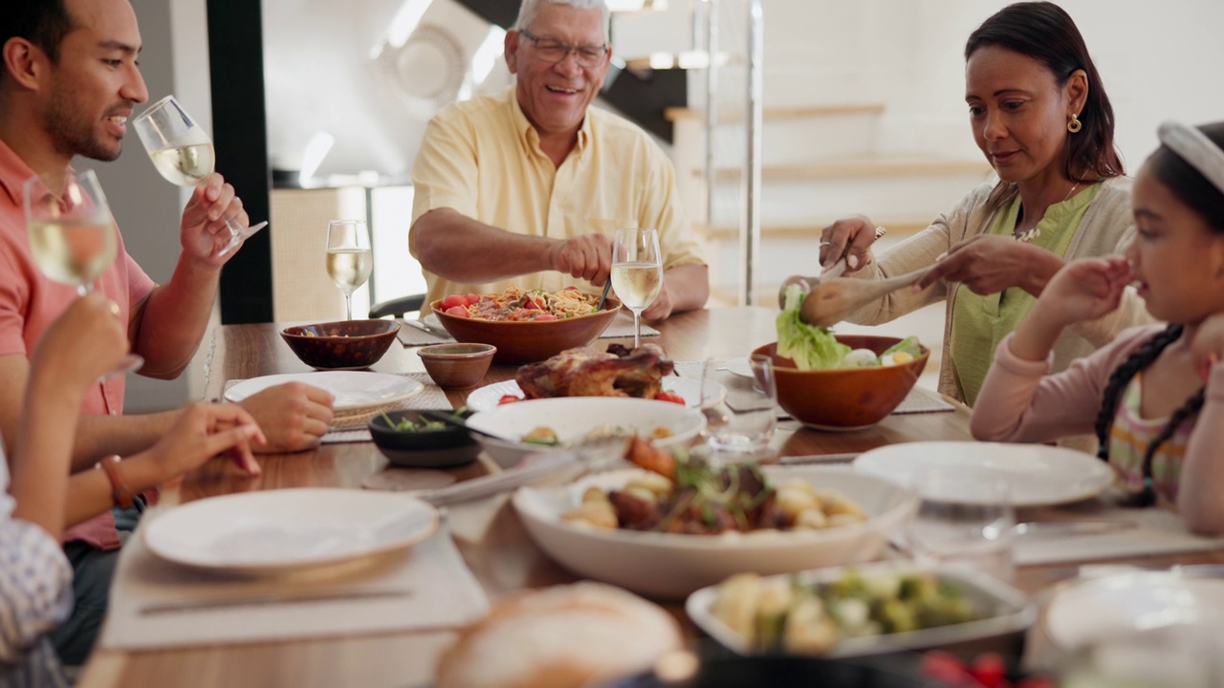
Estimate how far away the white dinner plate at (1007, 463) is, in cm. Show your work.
Edge pixels: (852, 466), (1113, 481)
Actual span ≈ 30.1 cm
Apparent span = √((1113 - 852)² + (481 - 466)²) = 261 px
Focal length ≈ 1170 px
Depth = focal length · actual span / apparent span = 1170 · 30.1 / 261 = 134.9 cm
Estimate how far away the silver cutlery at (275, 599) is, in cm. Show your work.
Edge pixels: (138, 607), (411, 589)
Actual span ≈ 23.2 cm
Apparent span = √((411 - 138)² + (607 - 589)²) = 274 px
Depth = focal length · actual span / apparent span = 1170 · 23.2 / 274 = 99.1 cm
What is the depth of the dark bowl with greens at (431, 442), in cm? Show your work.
Edge pixels: (371, 440), (477, 440)
Actual span ≈ 13.0 cm
Apparent span = 477 - 371 = 106 px
Depth = focal length · actual span / apparent span = 1170 · 13.0 / 106 = 143.5 cm
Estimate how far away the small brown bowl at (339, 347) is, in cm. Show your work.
Edge pixels: (279, 334), (400, 328)
Actual span ≈ 21.8 cm
Apparent span = √((400 - 279)² + (334 - 328)²) = 121 px
Depth = focal length · actual span / apparent span = 1170 · 21.8 / 121 = 210.8 cm
